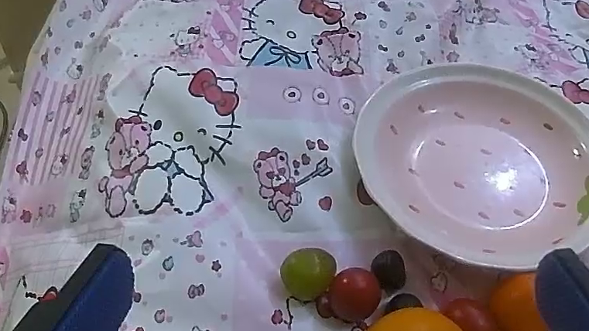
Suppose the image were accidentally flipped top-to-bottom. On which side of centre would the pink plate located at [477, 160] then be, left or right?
right
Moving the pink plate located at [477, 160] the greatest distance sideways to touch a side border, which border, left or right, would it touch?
left
